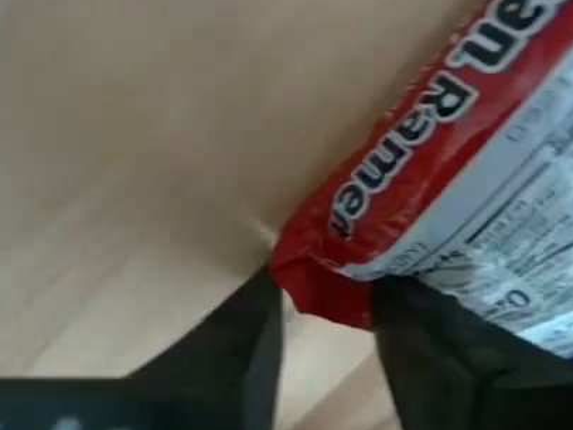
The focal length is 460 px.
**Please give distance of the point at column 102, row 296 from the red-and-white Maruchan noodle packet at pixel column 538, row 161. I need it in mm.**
The direct distance between the point at column 102, row 296 and the red-and-white Maruchan noodle packet at pixel column 538, row 161 works out to 85 mm.

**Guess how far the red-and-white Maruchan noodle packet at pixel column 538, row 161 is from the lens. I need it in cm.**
Measured from the camera, the red-and-white Maruchan noodle packet at pixel column 538, row 161 is 7.9 cm away.

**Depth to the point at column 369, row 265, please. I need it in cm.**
The point at column 369, row 265 is at a depth of 8.7 cm.

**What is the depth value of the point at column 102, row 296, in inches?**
The point at column 102, row 296 is at a depth of 3.6 in.

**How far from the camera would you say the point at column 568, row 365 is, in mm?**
The distance between the lens and the point at column 568, row 365 is 61 mm.

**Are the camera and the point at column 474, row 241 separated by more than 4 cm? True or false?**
True.

